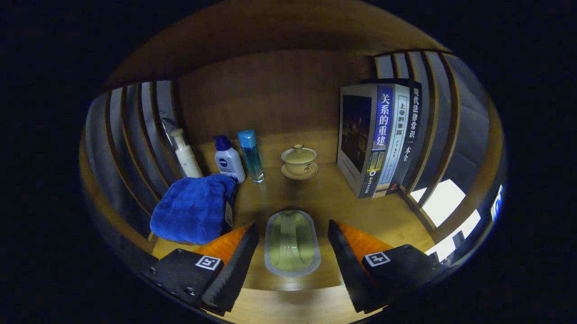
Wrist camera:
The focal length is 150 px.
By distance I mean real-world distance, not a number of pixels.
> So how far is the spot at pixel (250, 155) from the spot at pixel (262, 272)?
Approximately 0.24 meters
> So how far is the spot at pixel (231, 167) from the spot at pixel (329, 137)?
Approximately 0.25 meters
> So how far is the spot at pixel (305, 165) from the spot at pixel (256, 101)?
Approximately 0.19 meters
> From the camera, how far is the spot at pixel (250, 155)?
Approximately 0.29 meters
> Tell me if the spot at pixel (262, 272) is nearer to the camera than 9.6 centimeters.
No
